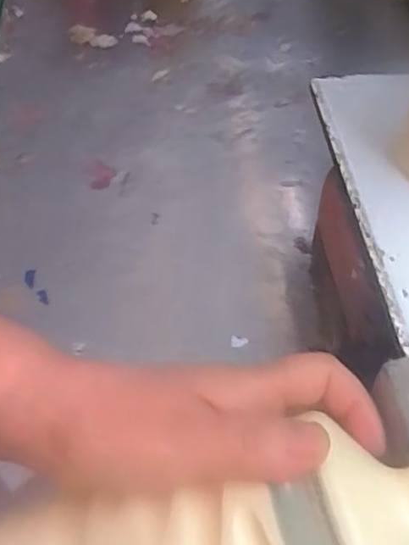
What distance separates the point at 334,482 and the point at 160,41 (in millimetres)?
589

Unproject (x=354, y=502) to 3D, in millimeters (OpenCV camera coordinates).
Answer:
(54, 82, 228)

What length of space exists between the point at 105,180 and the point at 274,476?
388 mm

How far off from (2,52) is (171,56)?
0.180 meters

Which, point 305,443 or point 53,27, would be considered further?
point 53,27

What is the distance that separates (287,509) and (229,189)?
379mm

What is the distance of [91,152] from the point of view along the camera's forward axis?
582mm

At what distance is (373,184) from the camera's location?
39.7 cm

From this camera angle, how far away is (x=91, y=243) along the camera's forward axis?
516mm

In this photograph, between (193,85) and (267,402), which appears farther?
(193,85)

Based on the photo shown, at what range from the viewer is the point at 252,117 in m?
0.637

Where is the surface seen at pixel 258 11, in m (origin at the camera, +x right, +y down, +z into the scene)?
(0.068, -0.330, 0.764)

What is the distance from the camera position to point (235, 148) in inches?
23.91

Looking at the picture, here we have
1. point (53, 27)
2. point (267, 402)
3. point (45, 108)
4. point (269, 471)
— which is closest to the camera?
point (269, 471)

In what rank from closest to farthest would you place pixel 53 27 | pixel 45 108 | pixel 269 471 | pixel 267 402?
1. pixel 269 471
2. pixel 267 402
3. pixel 45 108
4. pixel 53 27

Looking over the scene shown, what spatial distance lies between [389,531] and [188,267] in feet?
1.017

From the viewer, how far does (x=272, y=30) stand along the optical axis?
73.5 centimetres

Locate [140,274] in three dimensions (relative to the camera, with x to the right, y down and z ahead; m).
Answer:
(-0.050, 0.001, 0.500)

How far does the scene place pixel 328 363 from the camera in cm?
27.6

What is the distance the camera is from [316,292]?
49.3cm

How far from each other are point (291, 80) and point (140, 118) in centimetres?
17.6

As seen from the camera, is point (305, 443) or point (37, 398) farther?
point (37, 398)

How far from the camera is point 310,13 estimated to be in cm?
76.7
